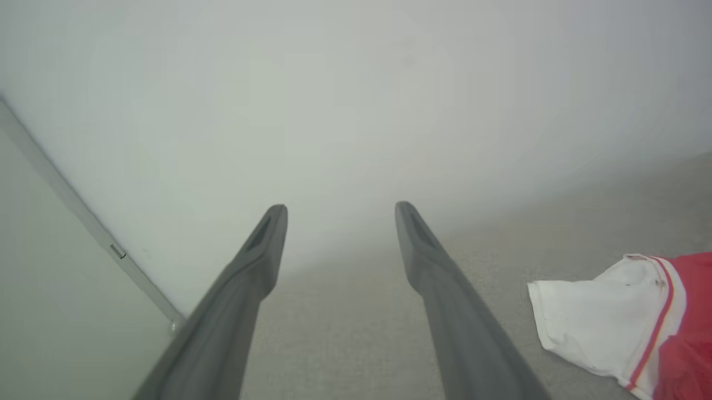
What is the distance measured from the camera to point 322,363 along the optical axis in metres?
0.286

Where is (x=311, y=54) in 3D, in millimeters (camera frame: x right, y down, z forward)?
(-71, -232, 457)

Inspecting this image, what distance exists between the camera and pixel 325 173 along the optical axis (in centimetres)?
53.9

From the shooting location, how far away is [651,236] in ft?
0.979

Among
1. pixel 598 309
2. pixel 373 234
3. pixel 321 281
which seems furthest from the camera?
pixel 373 234

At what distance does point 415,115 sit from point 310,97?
19.2 cm

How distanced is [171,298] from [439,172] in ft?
2.231

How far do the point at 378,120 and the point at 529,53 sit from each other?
0.287m

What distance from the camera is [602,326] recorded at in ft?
0.757

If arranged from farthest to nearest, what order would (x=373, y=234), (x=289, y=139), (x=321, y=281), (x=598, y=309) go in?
(x=373, y=234) → (x=289, y=139) → (x=321, y=281) → (x=598, y=309)

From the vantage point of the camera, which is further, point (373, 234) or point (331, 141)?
point (373, 234)

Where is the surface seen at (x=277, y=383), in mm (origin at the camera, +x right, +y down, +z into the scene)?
(-81, 202, 283)

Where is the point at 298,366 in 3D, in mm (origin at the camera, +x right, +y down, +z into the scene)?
(-60, 190, 292)

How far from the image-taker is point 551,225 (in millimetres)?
373

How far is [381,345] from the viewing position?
0.932ft

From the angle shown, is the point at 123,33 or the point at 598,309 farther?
the point at 123,33

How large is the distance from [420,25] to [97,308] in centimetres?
75.4

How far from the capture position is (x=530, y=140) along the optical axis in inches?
20.58

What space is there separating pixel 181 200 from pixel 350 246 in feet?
1.193

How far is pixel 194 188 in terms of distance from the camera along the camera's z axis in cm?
54.3

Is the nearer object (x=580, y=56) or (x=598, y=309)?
(x=598, y=309)

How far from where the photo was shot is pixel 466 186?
557mm
